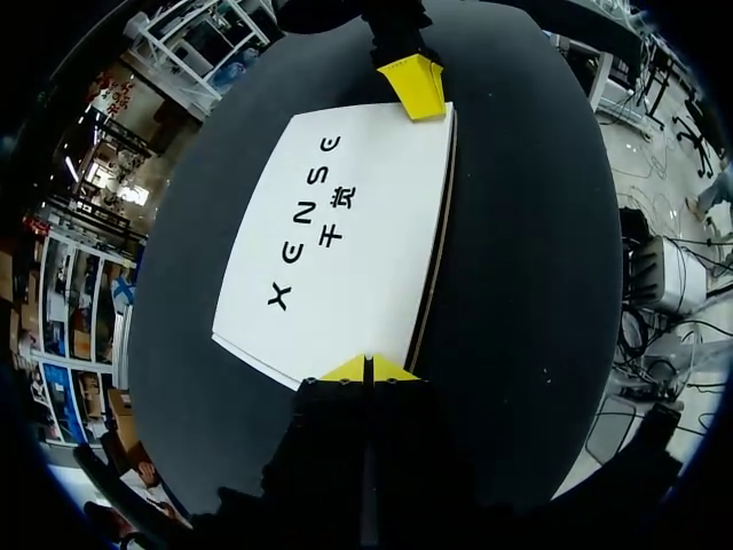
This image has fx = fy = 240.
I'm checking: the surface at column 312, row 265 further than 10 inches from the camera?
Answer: No
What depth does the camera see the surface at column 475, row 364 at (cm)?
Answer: 12.4 centimeters
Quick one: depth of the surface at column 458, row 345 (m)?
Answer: 0.130 meters
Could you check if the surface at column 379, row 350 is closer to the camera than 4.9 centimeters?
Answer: No
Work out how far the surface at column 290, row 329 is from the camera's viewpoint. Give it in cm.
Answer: 12.6 centimeters
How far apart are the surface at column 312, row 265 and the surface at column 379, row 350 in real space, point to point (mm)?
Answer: 58 millimeters
